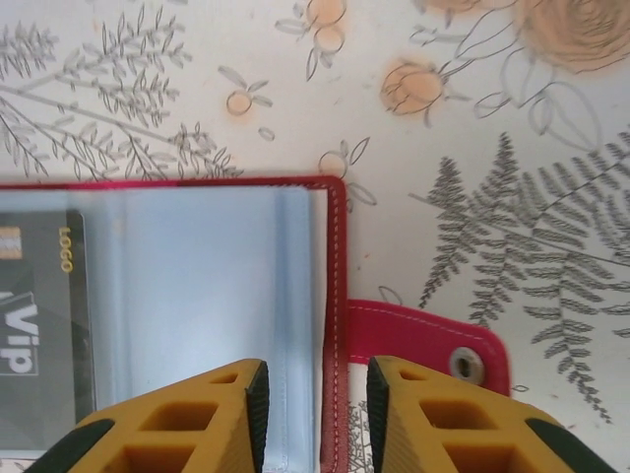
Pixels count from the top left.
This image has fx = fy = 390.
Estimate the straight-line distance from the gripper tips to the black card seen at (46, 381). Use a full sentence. From the fingertips, the distance to the black card seen at (46, 381) comes to 111 millimetres.
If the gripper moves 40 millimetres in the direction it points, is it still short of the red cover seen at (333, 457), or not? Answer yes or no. No
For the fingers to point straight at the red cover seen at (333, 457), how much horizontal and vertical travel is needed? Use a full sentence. Aligning the claw with the red cover seen at (333, 457) in the gripper's frame takes 5 millimetres to the right and 56 millimetres down.
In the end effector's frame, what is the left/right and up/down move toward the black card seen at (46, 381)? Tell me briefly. You'd move 99 millimetres to the left and 38 millimetres down.
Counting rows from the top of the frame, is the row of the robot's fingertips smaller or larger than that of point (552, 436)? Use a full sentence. The row number is smaller for the robot's fingertips.
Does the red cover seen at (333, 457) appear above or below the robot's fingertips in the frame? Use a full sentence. In the frame, the red cover seen at (333, 457) is below the robot's fingertips.
